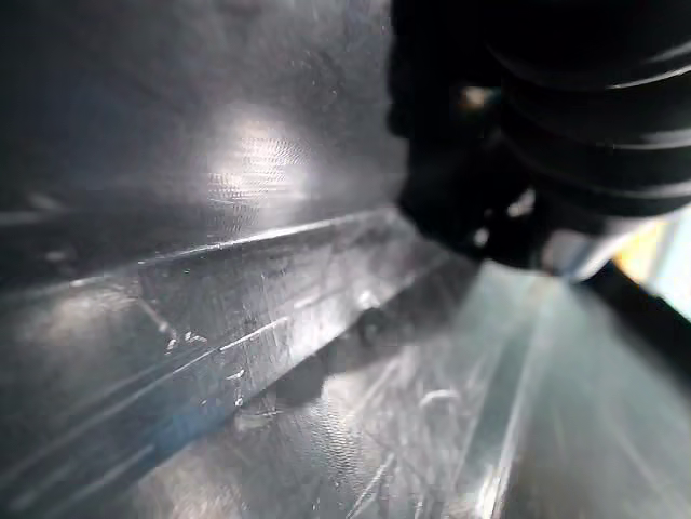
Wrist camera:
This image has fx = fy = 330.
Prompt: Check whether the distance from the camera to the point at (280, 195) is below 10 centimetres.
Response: Yes.

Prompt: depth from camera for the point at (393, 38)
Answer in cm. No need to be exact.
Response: ~6 centimetres.

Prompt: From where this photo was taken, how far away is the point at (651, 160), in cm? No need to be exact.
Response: ~6 centimetres.

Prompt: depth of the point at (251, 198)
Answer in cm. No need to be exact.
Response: ~7 centimetres.

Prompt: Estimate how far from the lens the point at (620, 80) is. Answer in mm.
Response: ~53 millimetres.

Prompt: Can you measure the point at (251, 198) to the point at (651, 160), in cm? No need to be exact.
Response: ~8 centimetres.

